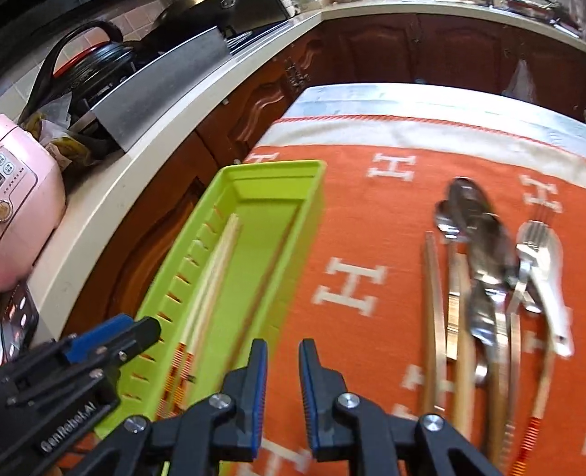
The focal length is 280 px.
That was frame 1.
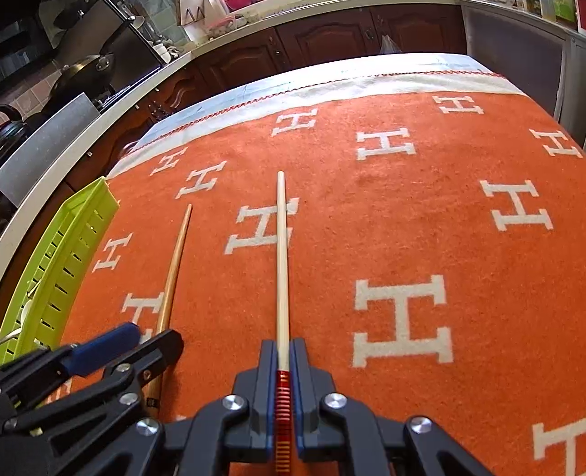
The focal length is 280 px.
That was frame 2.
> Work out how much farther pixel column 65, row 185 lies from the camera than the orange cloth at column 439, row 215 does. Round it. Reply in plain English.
by 27 cm
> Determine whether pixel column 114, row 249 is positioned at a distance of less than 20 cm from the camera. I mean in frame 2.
no
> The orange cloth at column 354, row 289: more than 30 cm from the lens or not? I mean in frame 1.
no
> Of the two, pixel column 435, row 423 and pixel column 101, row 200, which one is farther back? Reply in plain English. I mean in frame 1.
Pixel column 101, row 200.
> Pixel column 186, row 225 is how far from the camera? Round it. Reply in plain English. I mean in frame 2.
The camera is 22 cm from pixel column 186, row 225.
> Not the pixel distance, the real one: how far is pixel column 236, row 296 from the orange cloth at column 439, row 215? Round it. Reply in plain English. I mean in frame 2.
I'd say 13 cm.
